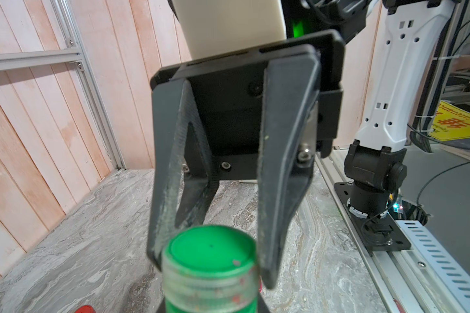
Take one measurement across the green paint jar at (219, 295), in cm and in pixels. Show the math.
True span: about 2.8 cm
Opposite edges: (164, 295), (257, 295)
Span in the image = 257 - 164 = 93 px
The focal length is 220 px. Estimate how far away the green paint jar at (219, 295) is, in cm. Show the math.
Depth = focal length * true span / span in the image = 220 * 2.8 / 93 = 6.6 cm
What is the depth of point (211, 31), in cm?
10.5
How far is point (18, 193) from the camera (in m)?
0.506
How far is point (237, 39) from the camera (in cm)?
10.5
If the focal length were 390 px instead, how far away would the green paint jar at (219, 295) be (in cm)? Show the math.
Depth = focal length * true span / span in the image = 390 * 2.8 / 93 = 11.7 cm
